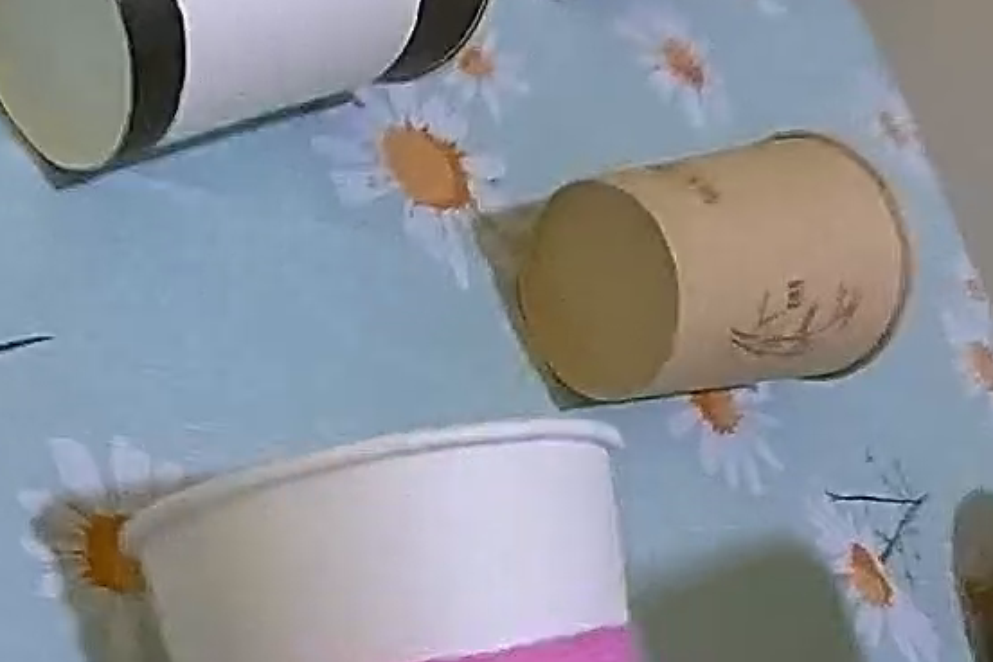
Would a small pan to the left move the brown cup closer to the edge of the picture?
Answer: yes
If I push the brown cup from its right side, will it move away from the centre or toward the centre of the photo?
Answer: toward the centre
